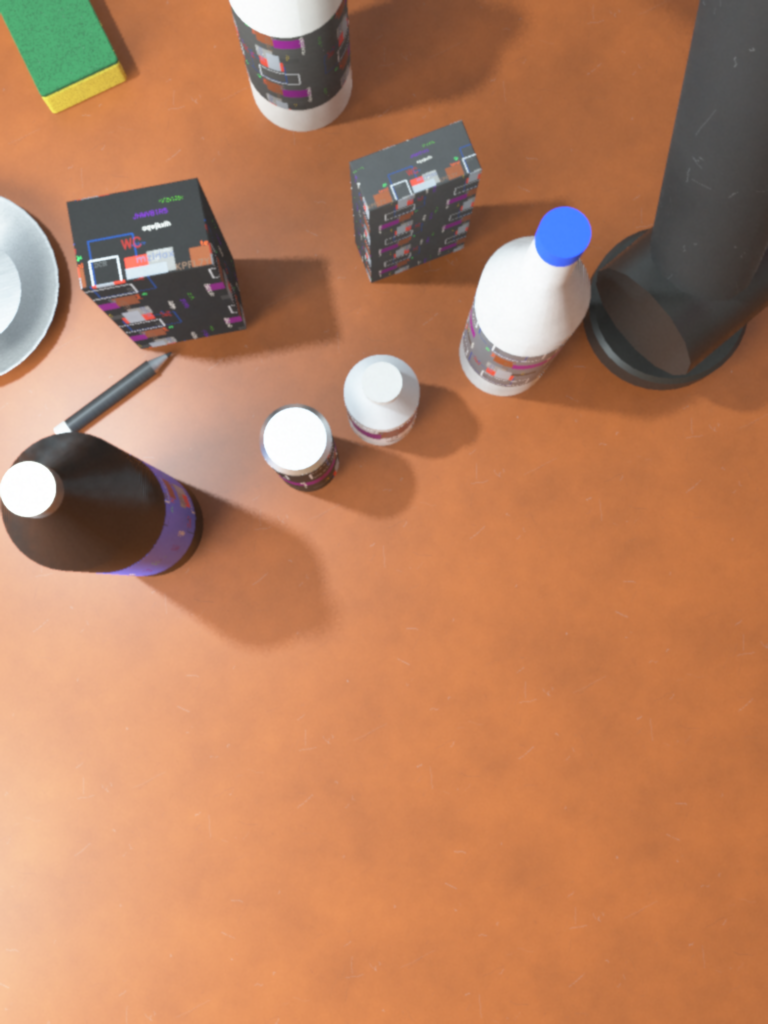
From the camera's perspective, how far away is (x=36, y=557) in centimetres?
64.2

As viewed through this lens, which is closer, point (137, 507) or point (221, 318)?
point (137, 507)

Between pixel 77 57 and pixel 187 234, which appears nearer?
pixel 187 234

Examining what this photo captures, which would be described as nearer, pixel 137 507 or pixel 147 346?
pixel 137 507

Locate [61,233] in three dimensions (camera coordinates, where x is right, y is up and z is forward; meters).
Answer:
(-0.281, 0.242, 0.903)

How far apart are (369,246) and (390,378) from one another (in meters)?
0.116

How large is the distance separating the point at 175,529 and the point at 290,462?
101 millimetres

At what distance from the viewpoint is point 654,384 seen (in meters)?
0.869

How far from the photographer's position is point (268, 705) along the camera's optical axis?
873 mm

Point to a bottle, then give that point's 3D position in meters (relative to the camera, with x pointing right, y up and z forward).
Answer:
[381,399], at (-0.002, 0.083, 0.765)

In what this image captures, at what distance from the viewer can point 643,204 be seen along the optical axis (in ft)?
2.974

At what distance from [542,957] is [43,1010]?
41.3 centimetres

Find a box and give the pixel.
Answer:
(157, 263)

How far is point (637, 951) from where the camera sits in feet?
2.816

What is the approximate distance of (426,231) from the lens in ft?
2.690

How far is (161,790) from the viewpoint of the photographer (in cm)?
86.7

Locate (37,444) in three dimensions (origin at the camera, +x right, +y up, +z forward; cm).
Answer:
(-21.6, 4.2, 64.7)

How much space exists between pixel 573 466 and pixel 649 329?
0.487 feet

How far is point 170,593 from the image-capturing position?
2.886 ft
